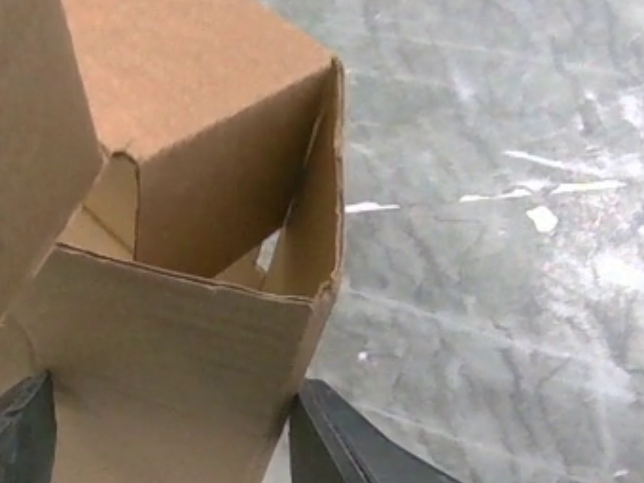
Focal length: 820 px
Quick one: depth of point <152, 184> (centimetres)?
Around 12.2 cm.

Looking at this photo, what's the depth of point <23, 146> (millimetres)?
Around 94 mm.

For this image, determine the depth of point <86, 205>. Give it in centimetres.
Around 12.6 cm.

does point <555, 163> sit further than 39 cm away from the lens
No.

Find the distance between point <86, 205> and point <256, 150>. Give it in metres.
Around 0.031 m.

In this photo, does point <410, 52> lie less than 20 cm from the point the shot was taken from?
No.

